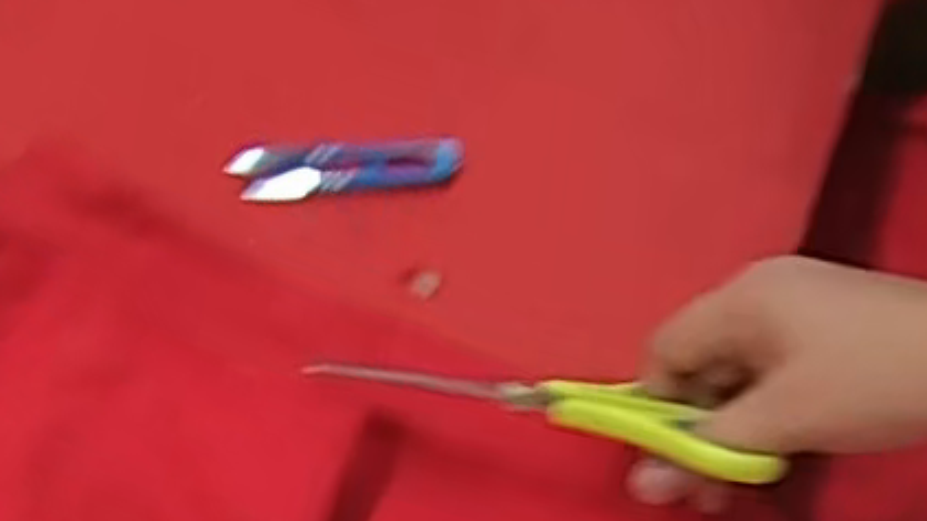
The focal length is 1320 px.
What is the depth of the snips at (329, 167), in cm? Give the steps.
Edges: (226, 174), (462, 165)
Physical span ≈ 11.2 cm
Span in pixels = √((462 - 226)² + (174 - 165)²) = 236 px
Distance from the camera = focal length · physical span / span in pixels = 1320 · 11.2 / 236 = 62.6 cm
